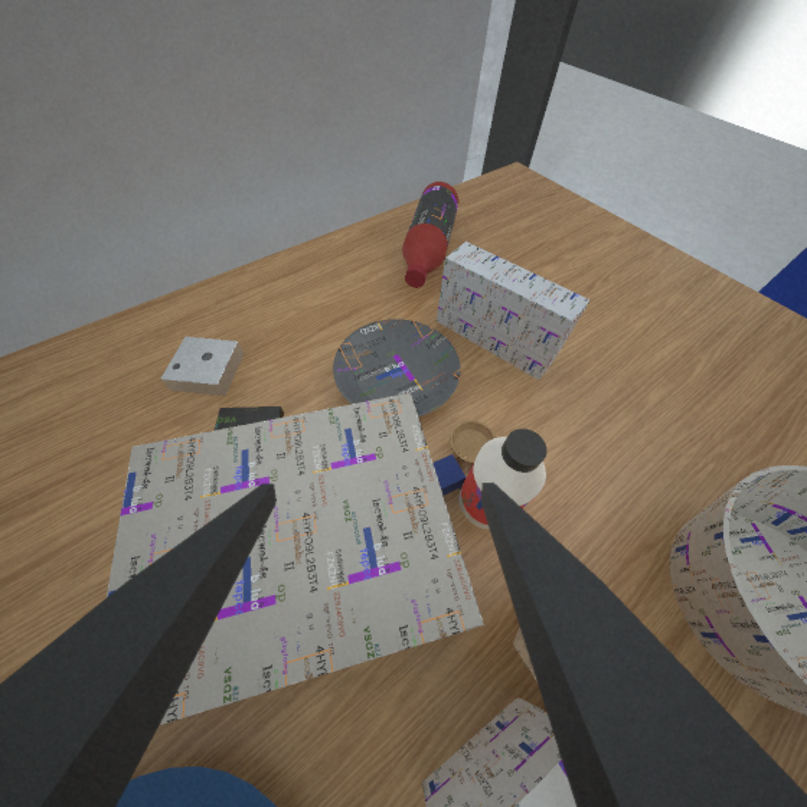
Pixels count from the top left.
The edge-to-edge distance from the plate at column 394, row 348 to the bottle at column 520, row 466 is 83 millimetres.
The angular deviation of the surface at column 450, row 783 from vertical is 0°.
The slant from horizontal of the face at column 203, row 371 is 0°.
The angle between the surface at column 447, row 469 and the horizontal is 0°.
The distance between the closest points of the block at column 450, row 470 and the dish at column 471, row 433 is 10 millimetres.
